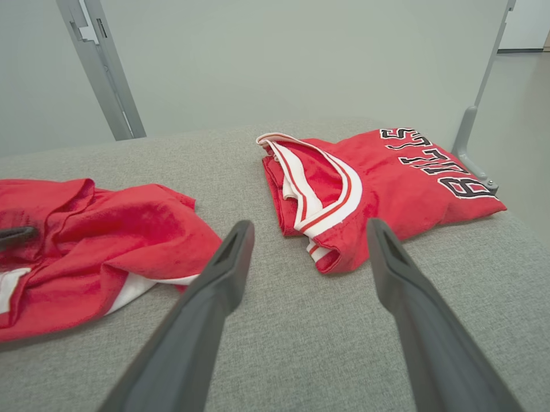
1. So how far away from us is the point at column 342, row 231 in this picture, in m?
Around 0.204 meters.
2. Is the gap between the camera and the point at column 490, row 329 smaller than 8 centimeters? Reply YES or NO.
NO.
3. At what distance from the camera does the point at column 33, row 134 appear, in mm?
Around 672 millimeters.
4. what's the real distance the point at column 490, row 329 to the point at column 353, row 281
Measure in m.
Around 0.095 meters.
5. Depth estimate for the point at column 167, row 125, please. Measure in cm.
Around 72.2 centimeters.
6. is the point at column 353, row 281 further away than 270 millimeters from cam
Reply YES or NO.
NO.
